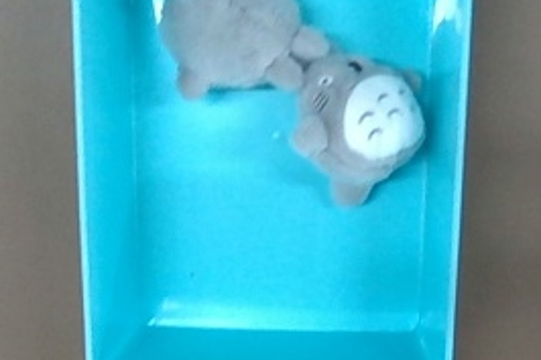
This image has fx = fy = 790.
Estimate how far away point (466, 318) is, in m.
0.620
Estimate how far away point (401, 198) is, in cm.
60.4
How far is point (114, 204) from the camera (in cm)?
55.7
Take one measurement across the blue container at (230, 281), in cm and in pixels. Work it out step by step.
Actual size: about 24.6 cm
Edges: (77, 135), (462, 142)
Size in pixels = sqrt((462 - 77)^2 + (142 - 135)^2) = 385 px
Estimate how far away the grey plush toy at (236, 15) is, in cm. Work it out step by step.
Actual size: about 9.3 cm
Edges: (161, 23), (298, 10)
Size in pixels = sqrt((298 - 161)^2 + (23 - 10)^2) = 138 px
Distance from the camera = focal length * actual size / size in pixels = 790 * 9.3 / 138 = 53.2 cm
